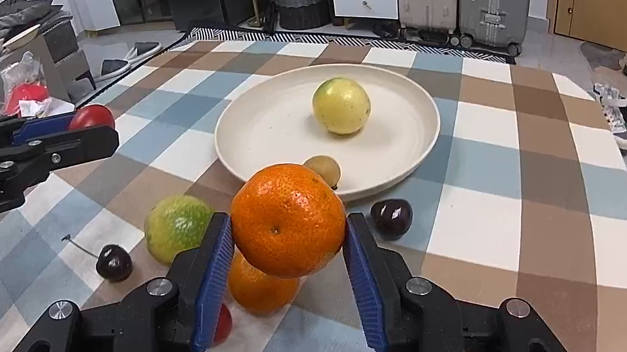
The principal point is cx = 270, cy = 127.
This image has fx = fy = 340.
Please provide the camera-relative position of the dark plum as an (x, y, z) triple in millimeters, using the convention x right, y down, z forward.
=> (65, 51, 203)
